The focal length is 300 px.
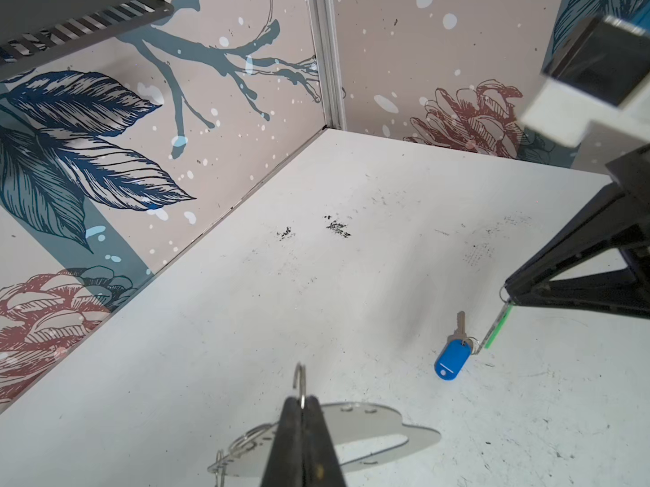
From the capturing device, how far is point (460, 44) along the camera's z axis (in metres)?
0.559

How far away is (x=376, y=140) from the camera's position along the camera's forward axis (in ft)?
2.280

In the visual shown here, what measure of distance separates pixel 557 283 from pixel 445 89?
52.6cm

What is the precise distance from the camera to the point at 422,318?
388mm

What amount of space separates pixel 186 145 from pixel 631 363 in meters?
0.649

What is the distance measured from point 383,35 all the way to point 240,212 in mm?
447

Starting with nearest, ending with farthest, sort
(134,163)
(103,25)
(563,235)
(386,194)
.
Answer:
(563,235) < (103,25) < (134,163) < (386,194)

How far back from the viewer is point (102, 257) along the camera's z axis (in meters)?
0.461

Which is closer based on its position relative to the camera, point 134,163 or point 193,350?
point 193,350

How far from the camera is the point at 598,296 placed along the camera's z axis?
19.4 centimetres

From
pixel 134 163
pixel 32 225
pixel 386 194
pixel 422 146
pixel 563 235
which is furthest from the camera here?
pixel 422 146

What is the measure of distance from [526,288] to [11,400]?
2.131ft

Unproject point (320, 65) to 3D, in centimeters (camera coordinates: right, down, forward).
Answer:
(-1.5, -40.3, 72.5)

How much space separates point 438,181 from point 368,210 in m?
0.140

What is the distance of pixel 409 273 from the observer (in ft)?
1.434

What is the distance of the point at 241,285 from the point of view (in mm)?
465

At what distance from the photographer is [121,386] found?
1.241ft

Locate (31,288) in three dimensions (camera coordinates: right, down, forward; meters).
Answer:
(-0.418, 0.060, 0.396)

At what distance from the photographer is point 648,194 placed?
0.538ft

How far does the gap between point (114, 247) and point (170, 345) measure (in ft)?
0.638

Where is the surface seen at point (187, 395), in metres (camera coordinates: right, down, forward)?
(-0.168, 0.173, 0.359)

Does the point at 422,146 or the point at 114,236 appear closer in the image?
the point at 114,236

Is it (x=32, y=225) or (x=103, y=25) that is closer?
(x=103, y=25)
